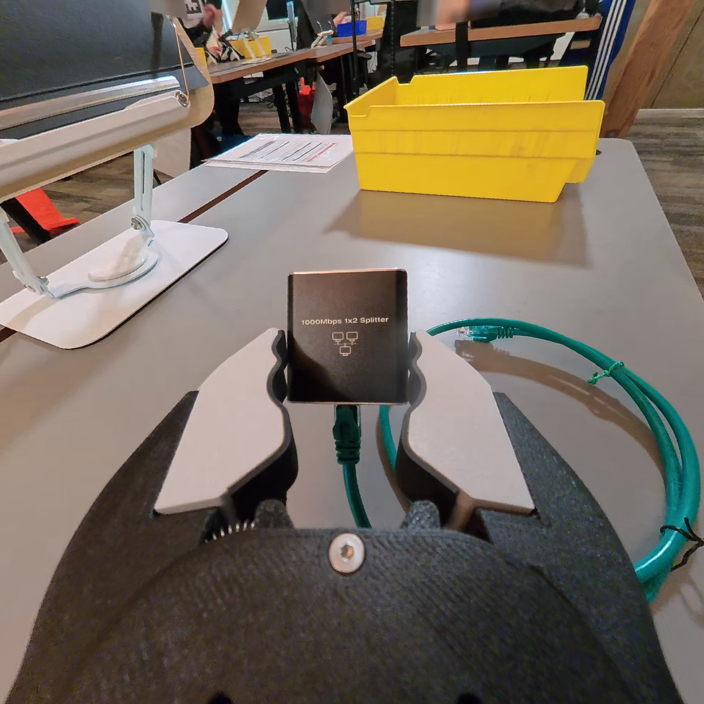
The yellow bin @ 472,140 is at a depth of 13.7 inches.
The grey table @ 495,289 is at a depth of 10.8 inches.
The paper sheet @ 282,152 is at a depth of 24.2 inches.
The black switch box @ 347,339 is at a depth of 4.9 inches.
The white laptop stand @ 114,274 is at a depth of 12.9 inches.
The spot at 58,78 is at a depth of 8.4 inches.
